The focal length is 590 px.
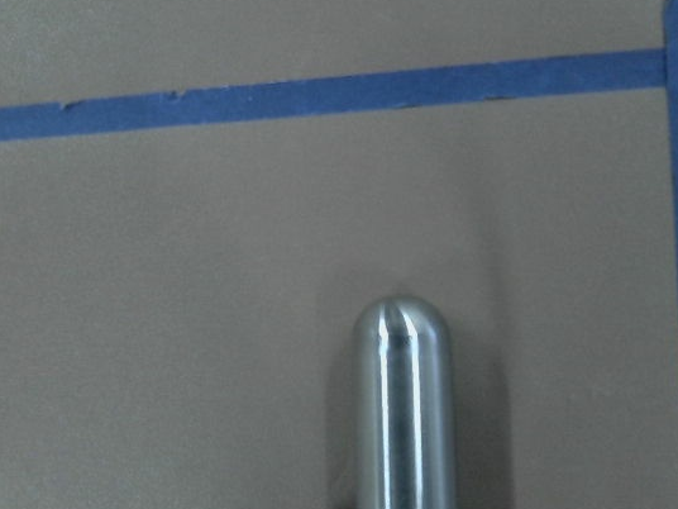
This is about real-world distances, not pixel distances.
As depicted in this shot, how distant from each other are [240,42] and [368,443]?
11.1 centimetres

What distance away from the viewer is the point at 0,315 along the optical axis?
6.77 inches

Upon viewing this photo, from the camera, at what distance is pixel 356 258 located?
157 millimetres

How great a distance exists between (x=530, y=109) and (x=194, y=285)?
10.1 centimetres

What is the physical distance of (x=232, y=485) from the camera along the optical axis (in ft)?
0.530

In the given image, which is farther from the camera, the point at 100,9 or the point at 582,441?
the point at 100,9

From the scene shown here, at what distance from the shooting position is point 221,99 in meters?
0.163

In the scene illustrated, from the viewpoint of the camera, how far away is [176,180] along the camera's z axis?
0.164 m

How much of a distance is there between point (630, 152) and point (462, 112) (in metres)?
0.044

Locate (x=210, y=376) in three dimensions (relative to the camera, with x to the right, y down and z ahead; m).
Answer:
(-0.035, 0.034, 0.163)

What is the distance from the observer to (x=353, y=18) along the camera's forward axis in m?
0.157

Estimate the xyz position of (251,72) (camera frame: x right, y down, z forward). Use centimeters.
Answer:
(-2.4, -4.9, 16.1)

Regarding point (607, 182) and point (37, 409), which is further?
point (37, 409)

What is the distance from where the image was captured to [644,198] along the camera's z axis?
14.6 centimetres

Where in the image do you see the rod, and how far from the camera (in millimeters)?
(404, 442), 142 millimeters

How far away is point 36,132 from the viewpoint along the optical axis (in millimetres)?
171
